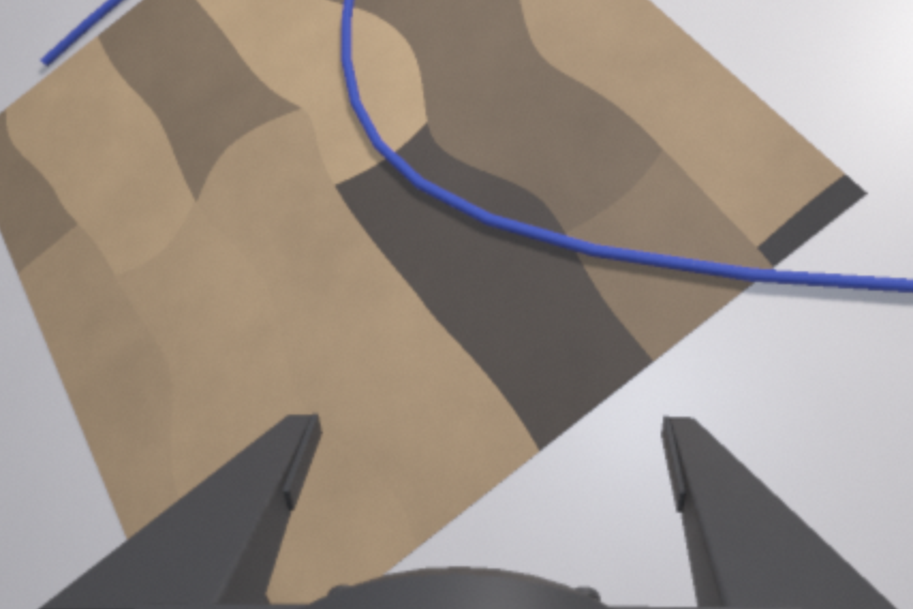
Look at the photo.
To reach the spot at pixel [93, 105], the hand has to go left.
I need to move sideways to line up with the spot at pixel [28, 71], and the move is 25.4 centimetres left.
